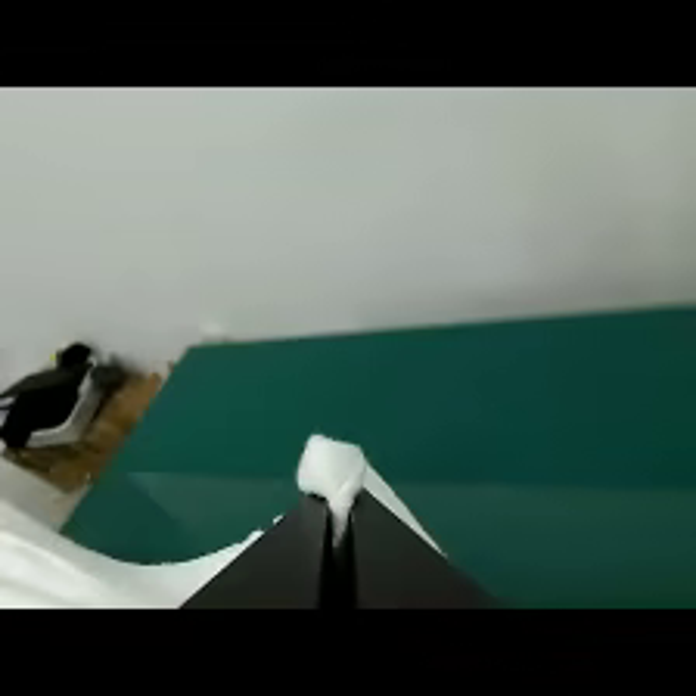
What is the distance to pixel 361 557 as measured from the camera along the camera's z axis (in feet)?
0.411

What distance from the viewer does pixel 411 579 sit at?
0.372 ft

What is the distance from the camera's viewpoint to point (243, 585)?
0.114 meters

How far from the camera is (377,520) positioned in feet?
0.456

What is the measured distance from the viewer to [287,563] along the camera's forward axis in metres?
0.121
